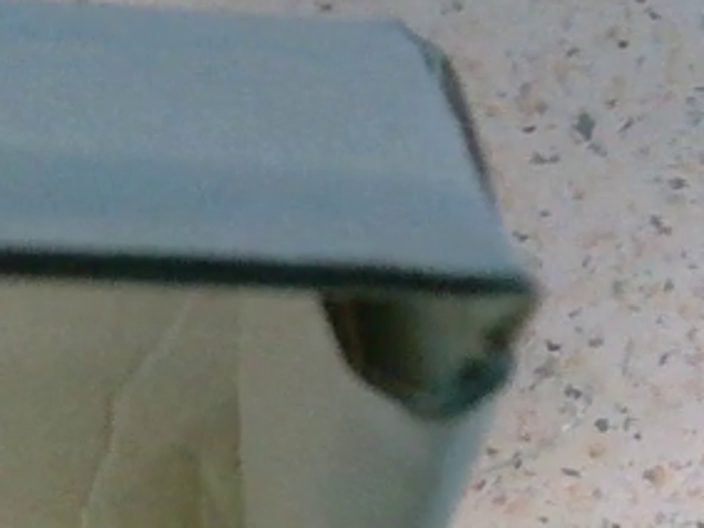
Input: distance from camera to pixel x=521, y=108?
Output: 15.2 cm
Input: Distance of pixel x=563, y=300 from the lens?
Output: 15.5 cm
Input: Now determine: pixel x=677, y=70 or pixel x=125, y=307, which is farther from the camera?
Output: Pixel x=677, y=70
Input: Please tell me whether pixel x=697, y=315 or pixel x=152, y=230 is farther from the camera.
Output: Pixel x=697, y=315
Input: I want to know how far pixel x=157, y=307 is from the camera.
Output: 11.1 cm
